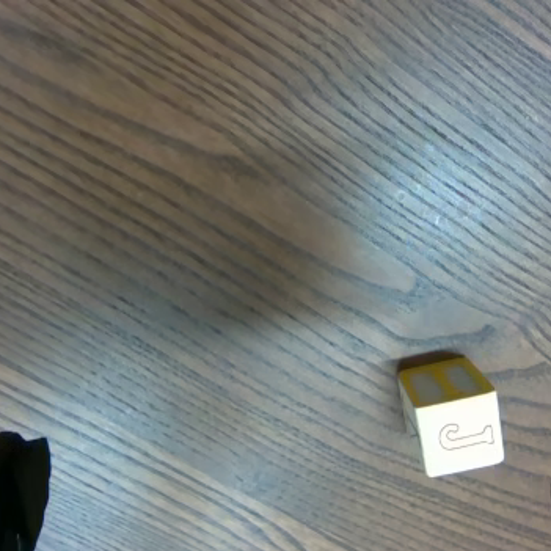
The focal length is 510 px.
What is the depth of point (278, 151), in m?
0.184
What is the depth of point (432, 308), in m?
0.202
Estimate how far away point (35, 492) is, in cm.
10.0
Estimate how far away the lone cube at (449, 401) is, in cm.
19.7
